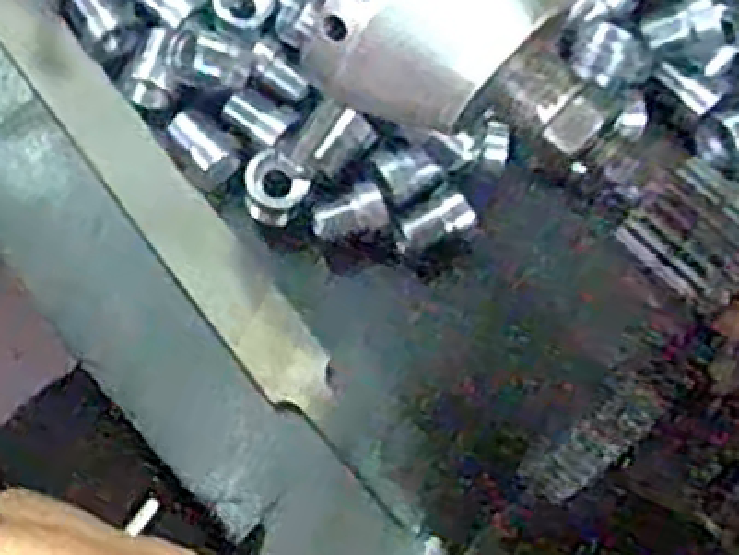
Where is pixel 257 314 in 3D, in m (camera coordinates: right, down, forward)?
(-0.036, 0.012, 0.356)

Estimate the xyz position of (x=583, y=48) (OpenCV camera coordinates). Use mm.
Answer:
(67, -74, 367)

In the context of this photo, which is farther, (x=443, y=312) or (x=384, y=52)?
(x=443, y=312)

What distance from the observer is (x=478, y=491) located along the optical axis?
347mm

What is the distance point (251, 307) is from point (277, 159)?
0.159 feet

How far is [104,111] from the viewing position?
366mm

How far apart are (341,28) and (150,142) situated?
0.177 meters

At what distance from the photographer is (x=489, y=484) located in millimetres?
347

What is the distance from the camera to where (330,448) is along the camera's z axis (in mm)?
349

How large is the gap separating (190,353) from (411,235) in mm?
81

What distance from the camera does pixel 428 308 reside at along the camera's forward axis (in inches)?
14.13

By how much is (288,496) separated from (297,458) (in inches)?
0.47

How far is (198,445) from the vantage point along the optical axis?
0.346 meters

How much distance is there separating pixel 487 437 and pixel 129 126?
6.04 inches

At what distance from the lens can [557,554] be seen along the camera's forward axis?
0.344 metres

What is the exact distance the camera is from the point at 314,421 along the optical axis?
1.145ft

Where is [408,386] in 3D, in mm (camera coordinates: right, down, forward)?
(11, 34, 355)

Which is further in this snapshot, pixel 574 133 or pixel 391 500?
pixel 391 500

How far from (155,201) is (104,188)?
0.019 m

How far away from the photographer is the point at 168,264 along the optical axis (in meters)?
0.358
